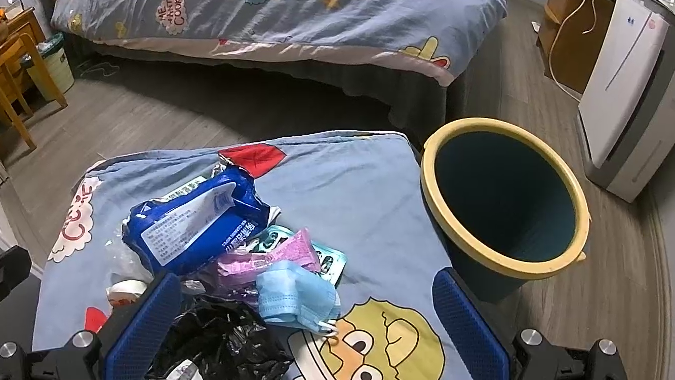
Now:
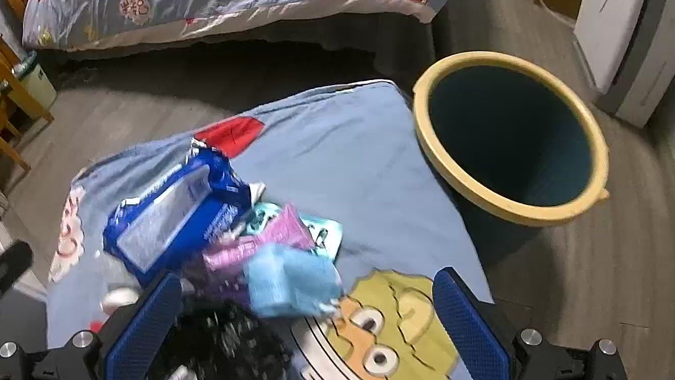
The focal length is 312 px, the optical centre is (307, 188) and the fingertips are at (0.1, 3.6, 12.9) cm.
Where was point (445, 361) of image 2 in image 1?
out of view
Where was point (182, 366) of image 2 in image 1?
[187, 359]
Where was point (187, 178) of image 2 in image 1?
[215, 190]
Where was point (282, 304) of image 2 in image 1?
[289, 315]
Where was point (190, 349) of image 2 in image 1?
[199, 343]
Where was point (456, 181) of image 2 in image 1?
[452, 230]
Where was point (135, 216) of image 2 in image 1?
[163, 214]
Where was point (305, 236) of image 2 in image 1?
[313, 260]
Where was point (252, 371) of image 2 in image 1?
[253, 372]
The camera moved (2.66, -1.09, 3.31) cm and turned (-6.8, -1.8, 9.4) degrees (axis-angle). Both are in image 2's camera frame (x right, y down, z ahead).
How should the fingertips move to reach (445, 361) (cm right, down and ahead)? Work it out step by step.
Same point in image 1: out of view, so can't triangulate
Depth ≈ 21.3 cm
Right of the camera ≈ 11.6 cm
Down from the camera ≈ 14.5 cm
From the fingertips = (right, down, depth) − fingertips = (11.6, 14.5, 21.3) − (0.1, 3.6, 12.9) = (11.5, 10.9, 8.4) cm
Between the fingers? no
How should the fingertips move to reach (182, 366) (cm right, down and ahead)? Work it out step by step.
Same point in image 1: (187, 359)
Lens distortion: too large to triangulate
Depth ≈ 19.3 cm
Right of the camera ≈ -9.3 cm
Down from the camera ≈ 13.4 cm
From the fingertips = (right, down, depth) − fingertips = (-9.3, 13.4, 19.3) − (0.1, 3.6, 12.9) = (-9.4, 9.8, 6.4) cm
Between the fingers? no
